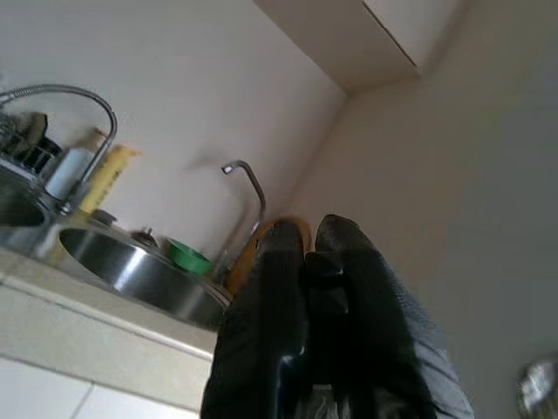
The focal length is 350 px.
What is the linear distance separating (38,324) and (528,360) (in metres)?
0.568

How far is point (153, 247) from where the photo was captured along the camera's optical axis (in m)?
0.923

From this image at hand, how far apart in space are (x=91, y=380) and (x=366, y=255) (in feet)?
1.505

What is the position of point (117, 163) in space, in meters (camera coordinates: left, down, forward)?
(0.400, -0.102, 0.876)

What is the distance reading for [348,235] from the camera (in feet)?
0.274

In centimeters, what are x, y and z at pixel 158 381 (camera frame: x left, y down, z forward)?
(15.3, 22.5, 44.8)

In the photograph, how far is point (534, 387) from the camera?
15.85 inches

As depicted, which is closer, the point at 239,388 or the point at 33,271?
the point at 239,388

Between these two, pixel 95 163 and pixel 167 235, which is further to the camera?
pixel 167 235

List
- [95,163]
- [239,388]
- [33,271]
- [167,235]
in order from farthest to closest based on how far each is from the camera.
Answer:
[167,235] > [95,163] > [33,271] > [239,388]

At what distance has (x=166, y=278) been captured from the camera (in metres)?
0.879

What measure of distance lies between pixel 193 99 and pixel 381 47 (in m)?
0.522

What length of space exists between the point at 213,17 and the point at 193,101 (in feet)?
0.778

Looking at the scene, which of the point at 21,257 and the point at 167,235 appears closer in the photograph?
the point at 21,257

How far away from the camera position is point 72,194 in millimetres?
774

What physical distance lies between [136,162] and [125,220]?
156mm

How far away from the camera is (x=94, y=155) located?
2.603 ft

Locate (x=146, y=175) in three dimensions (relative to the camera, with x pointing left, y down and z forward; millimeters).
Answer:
(353, -80, 947)

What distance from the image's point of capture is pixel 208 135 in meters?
1.007

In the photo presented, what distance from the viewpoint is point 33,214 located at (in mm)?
701

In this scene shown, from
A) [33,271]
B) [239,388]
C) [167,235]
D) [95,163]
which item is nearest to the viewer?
[239,388]

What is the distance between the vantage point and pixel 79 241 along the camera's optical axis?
2.431 feet

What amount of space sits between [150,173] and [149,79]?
243 millimetres
